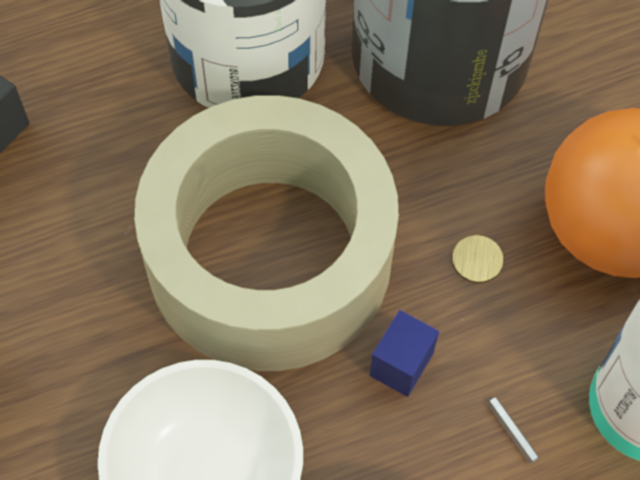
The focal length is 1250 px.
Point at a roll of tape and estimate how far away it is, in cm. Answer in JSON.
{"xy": [252, 157], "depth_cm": 55.7}
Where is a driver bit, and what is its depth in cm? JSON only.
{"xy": [513, 430], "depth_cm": 52.3}
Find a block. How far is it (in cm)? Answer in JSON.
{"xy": [403, 353], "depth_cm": 51.5}
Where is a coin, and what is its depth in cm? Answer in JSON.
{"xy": [477, 259], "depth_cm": 56.1}
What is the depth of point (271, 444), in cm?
51.4
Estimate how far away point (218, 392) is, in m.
0.52
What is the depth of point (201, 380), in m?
0.52
